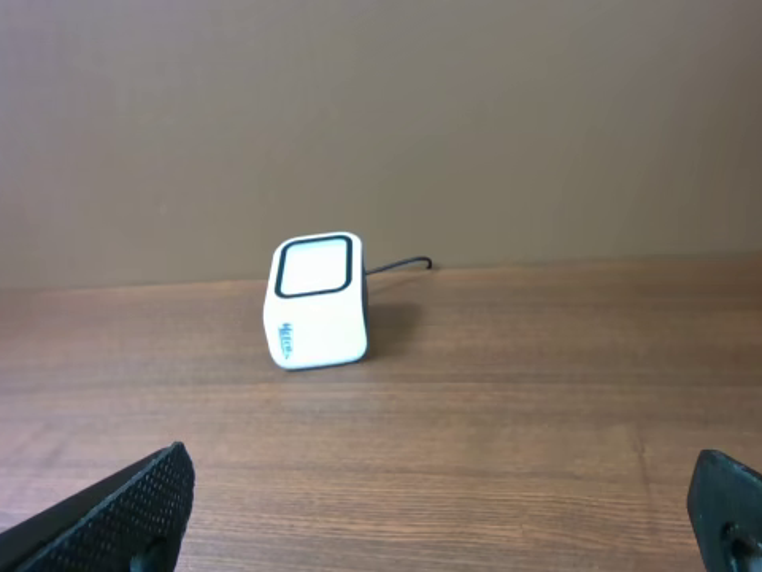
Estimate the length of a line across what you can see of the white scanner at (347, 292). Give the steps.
Physical size: about 13.2 cm
Edges: (347, 232), (347, 363)
Size in pixels = 363 - 232 = 131 px
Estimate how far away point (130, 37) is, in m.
0.562
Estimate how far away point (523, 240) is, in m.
0.617
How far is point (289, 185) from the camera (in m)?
0.619
